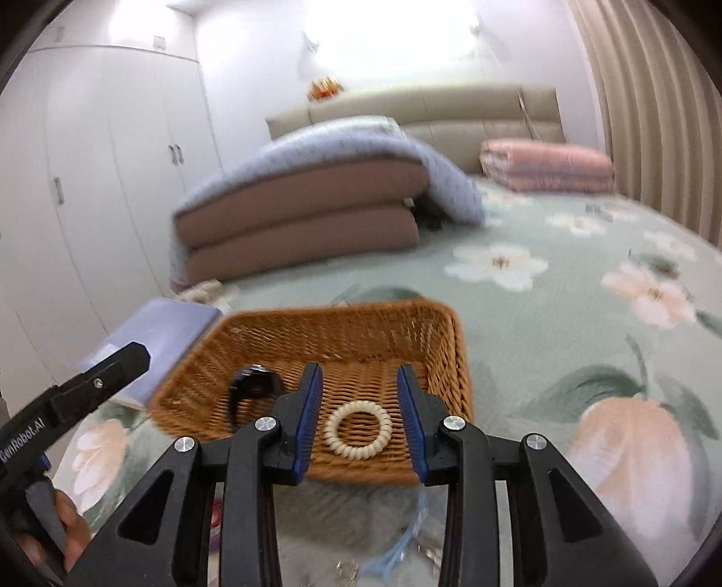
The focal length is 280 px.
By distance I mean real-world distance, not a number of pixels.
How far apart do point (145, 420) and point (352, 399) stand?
297 mm

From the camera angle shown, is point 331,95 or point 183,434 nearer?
point 183,434

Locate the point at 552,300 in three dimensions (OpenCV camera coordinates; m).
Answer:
(0.278, -0.002, 0.331)

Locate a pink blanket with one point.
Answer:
[546, 168]

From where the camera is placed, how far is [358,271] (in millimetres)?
546

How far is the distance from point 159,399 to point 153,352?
0.205 meters

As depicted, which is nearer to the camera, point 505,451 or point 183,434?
point 505,451

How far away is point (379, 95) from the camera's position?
1285 mm

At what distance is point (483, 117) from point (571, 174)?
0.707 metres

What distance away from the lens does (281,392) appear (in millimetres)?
236

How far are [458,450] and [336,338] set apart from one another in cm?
24.4

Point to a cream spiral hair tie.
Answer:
[359,429]

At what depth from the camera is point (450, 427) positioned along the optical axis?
0.077 m

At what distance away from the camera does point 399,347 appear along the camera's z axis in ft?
0.960

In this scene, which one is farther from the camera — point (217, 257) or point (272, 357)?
point (217, 257)

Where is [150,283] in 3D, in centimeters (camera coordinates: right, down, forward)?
(-106.2, -9.1, 111.7)

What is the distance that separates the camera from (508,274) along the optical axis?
41.5 centimetres

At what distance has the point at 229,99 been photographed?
1468 millimetres

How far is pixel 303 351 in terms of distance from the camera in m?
0.321
